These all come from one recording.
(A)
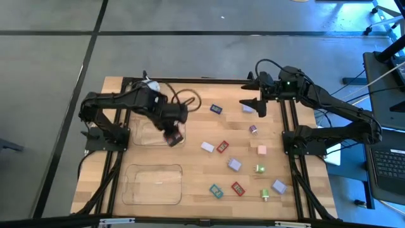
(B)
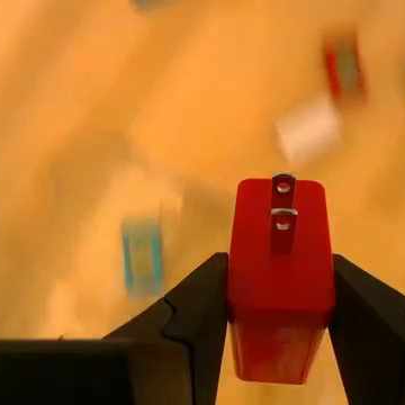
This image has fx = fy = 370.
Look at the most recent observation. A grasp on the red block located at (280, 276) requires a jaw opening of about 2.6 centimetres.
